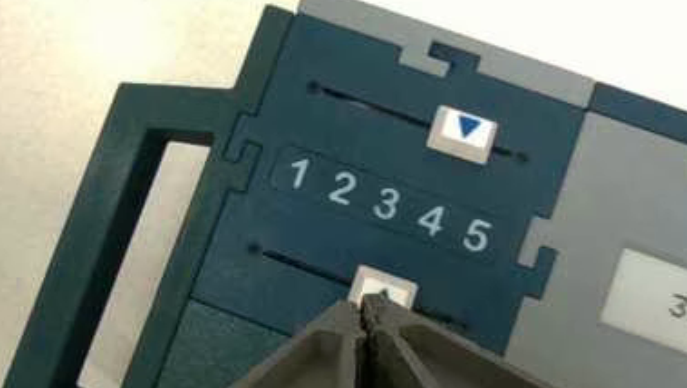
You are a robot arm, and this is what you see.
- Is the spot at x=323, y=359 out past 4.4 centimetres from the camera?
- yes
- Roughly how much farther back than the spot at x=372, y=339 is the spot at x=677, y=376? Tell me briefly.
- My estimate is 11.4 centimetres.
- Given the spot at x=194, y=198 and the spot at x=11, y=223, return the one farther from the camera. Tell me briefly.
- That's the spot at x=11, y=223.
- Which object lies further away from the lens, the spot at x=124, y=271 or the spot at x=474, y=321? Tell me briefly.
- My answer is the spot at x=124, y=271.
- Could you work out the distance between the spot at x=323, y=359 and the spot at x=194, y=198? Tell me briefly.
- It's about 14.9 centimetres.
